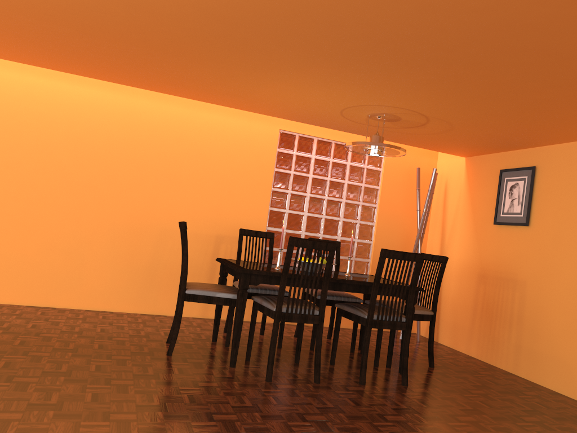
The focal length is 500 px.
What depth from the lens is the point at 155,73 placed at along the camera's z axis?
3.19 m

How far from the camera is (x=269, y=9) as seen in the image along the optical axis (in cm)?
204

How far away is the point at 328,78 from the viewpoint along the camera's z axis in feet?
9.29

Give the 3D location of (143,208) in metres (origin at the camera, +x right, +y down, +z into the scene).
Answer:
(-1.18, -0.06, 4.07)

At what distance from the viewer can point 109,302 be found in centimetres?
400

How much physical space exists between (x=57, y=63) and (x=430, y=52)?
240 cm

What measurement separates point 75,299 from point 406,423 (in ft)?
8.98

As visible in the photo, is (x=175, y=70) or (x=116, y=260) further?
(x=116, y=260)

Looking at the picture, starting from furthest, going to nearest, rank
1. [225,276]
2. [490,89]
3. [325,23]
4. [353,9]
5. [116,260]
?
[116,260] > [225,276] > [490,89] > [325,23] > [353,9]

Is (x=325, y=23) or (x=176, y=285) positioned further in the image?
(x=176, y=285)

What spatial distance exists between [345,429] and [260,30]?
1.82m

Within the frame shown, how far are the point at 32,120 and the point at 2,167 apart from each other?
0.41 metres

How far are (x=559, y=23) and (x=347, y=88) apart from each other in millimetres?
1309

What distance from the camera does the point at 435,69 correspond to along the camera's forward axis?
96.8 inches

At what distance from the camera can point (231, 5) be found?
2052 millimetres

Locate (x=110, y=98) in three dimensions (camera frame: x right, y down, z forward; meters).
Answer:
(-1.41, -0.94, 3.98)

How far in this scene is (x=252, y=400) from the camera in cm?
240

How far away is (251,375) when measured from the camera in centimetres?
280

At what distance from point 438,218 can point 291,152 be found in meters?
1.58

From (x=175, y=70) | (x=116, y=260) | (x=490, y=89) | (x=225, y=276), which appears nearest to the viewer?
(x=490, y=89)

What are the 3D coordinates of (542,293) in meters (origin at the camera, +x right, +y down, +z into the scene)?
(1.82, 0.55, 3.57)

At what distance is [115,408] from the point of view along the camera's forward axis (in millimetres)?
2081

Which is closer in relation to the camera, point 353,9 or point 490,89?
point 353,9
